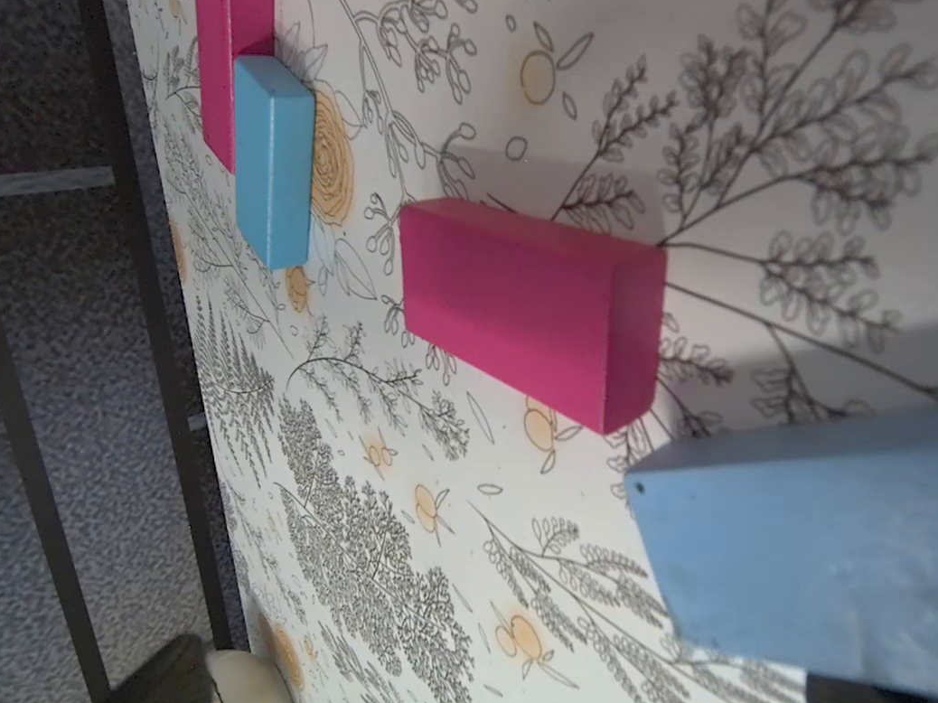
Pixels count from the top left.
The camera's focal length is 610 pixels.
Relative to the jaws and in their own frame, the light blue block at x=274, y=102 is 0.07 m left, 0.06 m up and 0.12 m forward.
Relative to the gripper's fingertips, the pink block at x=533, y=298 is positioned 0.00 m right, 0.04 m up and 0.04 m forward.
